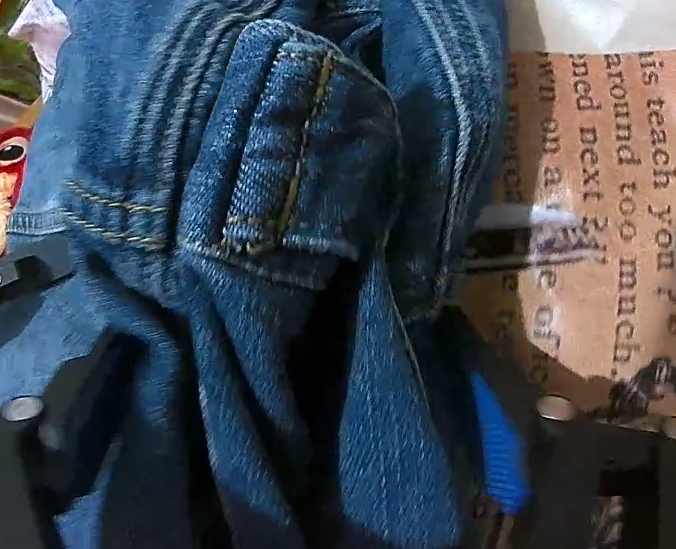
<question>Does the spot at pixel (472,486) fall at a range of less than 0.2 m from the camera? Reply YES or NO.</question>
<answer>YES</answer>
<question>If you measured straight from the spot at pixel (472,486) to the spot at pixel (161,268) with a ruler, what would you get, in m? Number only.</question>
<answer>0.079</answer>
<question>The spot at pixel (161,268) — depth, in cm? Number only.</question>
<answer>9.0</answer>
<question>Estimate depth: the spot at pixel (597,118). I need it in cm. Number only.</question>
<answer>10.9</answer>
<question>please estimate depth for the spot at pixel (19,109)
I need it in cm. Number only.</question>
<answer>141.7</answer>
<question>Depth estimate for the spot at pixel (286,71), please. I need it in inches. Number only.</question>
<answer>3.1</answer>
